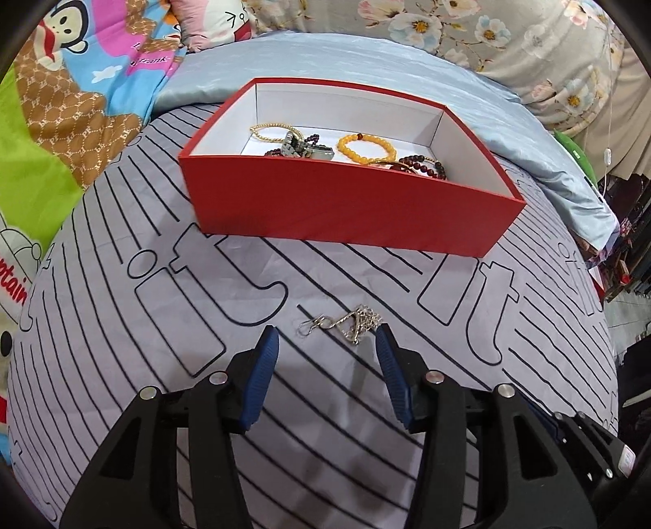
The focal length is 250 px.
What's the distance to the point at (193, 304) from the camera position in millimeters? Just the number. 136
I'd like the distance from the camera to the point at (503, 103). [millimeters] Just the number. 618
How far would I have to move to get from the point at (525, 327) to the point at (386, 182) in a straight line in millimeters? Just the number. 163
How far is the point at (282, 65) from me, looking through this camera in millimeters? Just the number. 348
